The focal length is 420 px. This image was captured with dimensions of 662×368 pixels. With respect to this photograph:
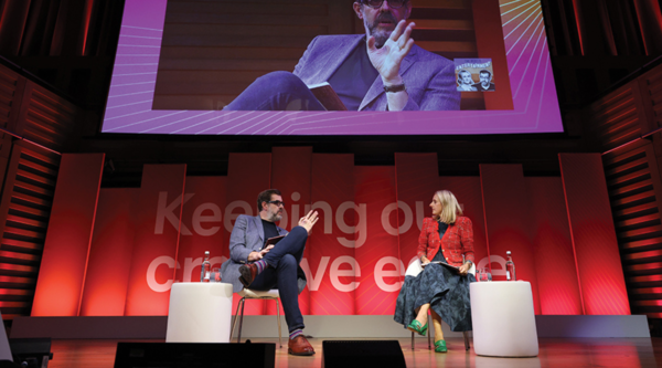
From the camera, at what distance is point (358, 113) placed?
172 inches

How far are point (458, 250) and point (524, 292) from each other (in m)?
0.66

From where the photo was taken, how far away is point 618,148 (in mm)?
4324

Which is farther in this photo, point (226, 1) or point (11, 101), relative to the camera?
point (226, 1)

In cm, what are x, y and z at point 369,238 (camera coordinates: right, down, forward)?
(41, 58, 448)

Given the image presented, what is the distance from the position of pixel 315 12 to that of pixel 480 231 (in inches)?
119

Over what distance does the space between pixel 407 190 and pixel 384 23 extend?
6.05ft

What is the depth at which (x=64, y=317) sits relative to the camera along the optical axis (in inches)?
149

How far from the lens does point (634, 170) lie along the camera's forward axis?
13.7 feet

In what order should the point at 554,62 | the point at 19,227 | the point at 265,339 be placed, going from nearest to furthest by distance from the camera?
the point at 265,339, the point at 19,227, the point at 554,62

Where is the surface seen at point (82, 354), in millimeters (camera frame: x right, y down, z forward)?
(-1399, 956, 2344)

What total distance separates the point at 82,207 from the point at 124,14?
2.16 meters

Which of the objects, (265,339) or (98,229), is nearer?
(265,339)

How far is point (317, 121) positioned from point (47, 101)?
9.26 feet

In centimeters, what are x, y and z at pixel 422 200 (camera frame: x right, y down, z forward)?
(98, 18, 448)

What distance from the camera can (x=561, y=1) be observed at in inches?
191

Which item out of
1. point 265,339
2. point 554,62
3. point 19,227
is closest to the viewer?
point 265,339

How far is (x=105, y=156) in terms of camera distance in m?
4.63

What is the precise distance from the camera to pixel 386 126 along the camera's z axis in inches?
170

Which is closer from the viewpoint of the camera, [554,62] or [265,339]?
[265,339]

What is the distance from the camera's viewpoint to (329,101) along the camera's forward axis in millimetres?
4422

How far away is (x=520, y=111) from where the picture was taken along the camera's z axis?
4.36m

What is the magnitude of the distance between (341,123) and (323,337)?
211cm
